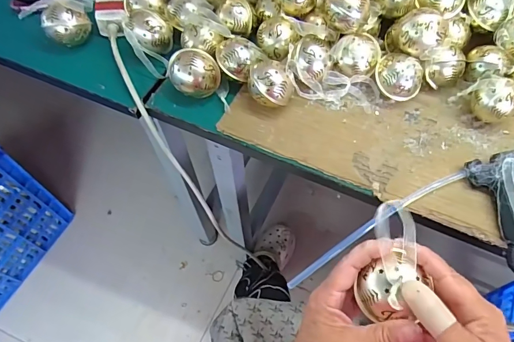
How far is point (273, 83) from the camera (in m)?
0.461
